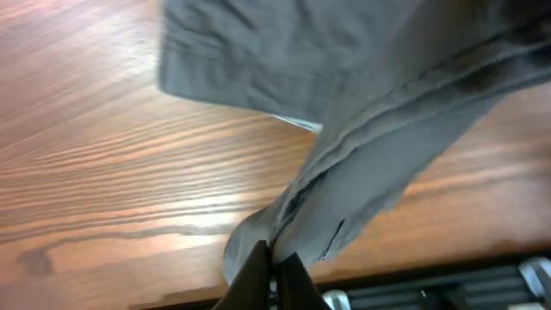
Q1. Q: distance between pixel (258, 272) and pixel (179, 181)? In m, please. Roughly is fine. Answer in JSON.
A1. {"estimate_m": 0.25}

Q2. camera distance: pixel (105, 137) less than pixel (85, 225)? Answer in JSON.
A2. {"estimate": true}

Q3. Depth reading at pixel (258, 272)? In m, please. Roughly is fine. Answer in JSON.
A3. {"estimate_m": 0.07}

